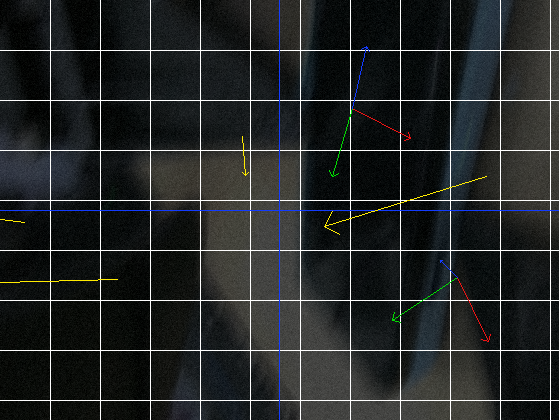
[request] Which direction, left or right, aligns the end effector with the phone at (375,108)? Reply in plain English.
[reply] Confirmed: right.
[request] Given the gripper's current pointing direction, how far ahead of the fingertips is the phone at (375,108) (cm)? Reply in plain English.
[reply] 2.1 cm ahead.
